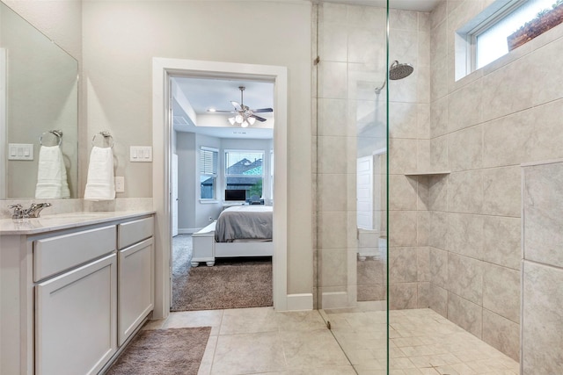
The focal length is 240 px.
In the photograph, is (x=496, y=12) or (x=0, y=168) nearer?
(x=0, y=168)

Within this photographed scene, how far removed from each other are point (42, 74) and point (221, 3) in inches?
54.8

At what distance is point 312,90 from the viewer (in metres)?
2.05

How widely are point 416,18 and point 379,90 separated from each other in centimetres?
167

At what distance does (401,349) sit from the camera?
5.11ft

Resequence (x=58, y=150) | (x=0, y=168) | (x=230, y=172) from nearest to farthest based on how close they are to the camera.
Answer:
(x=0, y=168) < (x=58, y=150) < (x=230, y=172)

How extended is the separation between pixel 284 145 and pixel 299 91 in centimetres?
49

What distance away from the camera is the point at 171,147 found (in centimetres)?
204

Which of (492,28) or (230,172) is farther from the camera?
(230,172)

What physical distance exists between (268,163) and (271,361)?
18.1 ft

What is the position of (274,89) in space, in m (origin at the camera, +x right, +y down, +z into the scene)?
(-0.06, -0.85, 2.04)

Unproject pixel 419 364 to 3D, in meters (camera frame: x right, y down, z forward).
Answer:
(0.84, 1.07, 1.43)

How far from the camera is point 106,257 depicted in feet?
4.18

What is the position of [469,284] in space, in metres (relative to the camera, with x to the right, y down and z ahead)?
(1.40, 0.72, 1.76)

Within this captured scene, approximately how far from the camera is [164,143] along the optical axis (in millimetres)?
1912

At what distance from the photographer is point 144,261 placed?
1712mm

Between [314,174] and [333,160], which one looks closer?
[333,160]

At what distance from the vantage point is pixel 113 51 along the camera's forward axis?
1.88 meters

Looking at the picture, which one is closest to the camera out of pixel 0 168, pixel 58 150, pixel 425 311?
pixel 0 168

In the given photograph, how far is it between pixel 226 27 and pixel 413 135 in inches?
74.4

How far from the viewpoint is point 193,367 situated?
1349mm

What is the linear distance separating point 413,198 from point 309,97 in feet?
4.25

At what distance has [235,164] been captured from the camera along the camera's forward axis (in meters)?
6.66
